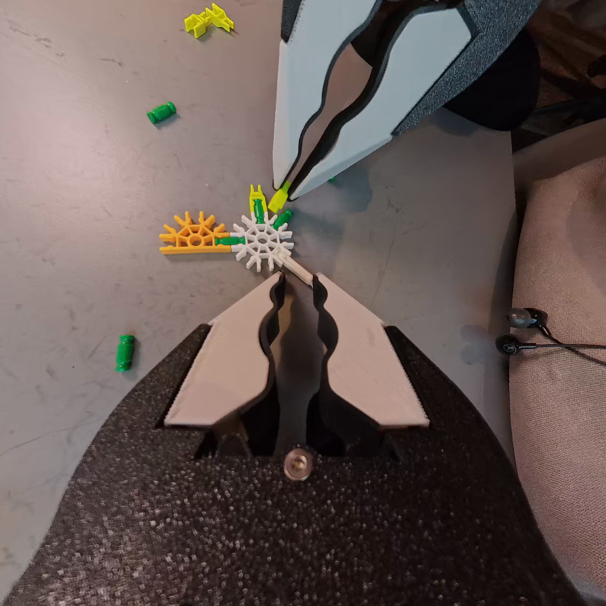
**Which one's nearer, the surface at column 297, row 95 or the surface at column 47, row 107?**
The surface at column 297, row 95.

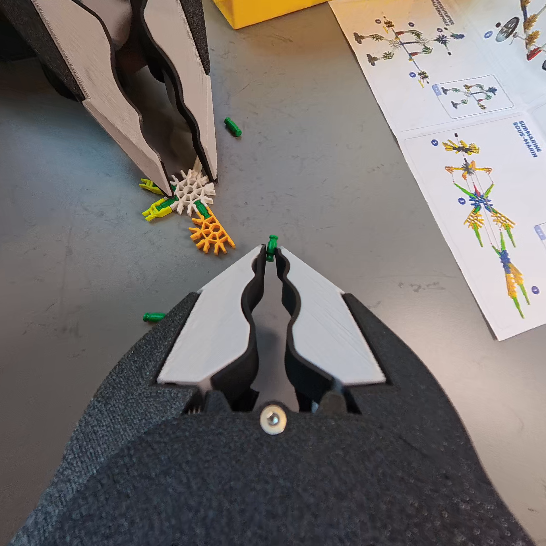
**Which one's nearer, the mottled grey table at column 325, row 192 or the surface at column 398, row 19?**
The mottled grey table at column 325, row 192.

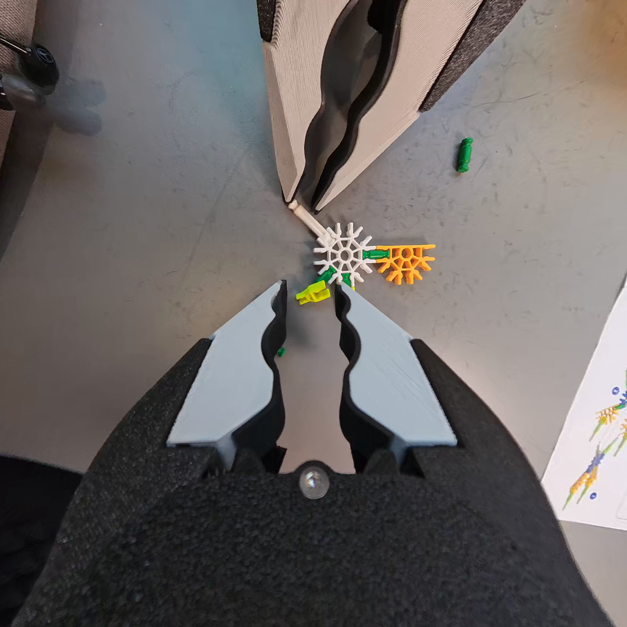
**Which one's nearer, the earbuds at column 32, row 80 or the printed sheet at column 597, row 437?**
The earbuds.

